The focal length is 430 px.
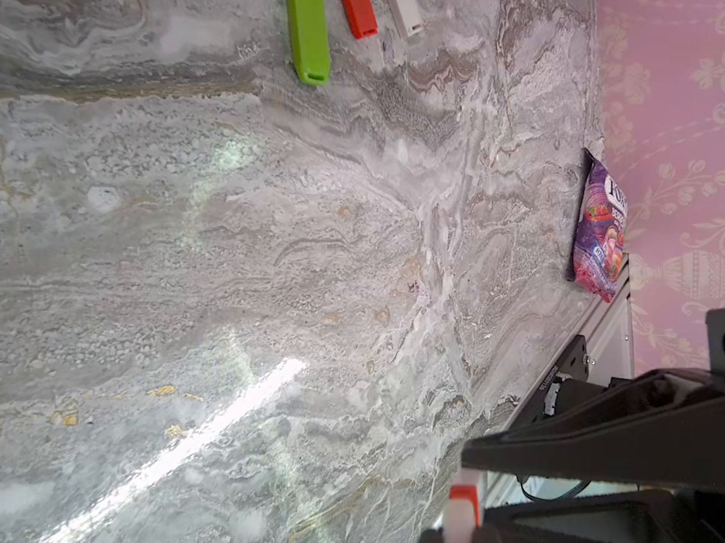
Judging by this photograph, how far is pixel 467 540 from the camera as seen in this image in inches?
3.43

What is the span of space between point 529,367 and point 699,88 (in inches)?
16.36

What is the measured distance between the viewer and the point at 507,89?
39.4 centimetres

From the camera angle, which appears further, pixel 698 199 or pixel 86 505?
pixel 698 199

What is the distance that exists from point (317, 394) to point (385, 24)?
0.228m

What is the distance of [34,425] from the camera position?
197mm

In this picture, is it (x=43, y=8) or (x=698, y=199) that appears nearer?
(x=43, y=8)

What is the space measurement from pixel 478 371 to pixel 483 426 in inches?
2.22

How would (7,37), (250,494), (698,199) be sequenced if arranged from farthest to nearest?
(698,199)
(250,494)
(7,37)

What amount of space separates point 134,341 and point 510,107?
347mm

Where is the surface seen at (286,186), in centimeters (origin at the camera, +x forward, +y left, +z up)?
(25.9, 3.9, 4.3)

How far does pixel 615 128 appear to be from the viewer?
1.955 ft

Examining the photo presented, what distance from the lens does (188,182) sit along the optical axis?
8.98 inches

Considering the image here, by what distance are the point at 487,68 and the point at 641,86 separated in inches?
13.35

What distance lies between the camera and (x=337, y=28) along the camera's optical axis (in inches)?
10.85

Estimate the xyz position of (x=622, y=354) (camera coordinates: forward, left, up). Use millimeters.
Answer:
(667, -446, -133)

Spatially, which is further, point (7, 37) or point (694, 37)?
point (694, 37)

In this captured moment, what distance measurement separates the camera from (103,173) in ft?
0.681

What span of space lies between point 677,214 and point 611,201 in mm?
171

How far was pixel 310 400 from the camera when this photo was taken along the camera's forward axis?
0.276 metres

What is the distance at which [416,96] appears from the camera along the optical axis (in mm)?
320

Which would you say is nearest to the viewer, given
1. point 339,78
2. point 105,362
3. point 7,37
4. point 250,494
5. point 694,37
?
point 7,37

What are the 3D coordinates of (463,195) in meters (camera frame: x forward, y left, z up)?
(0.361, -0.086, 0.059)
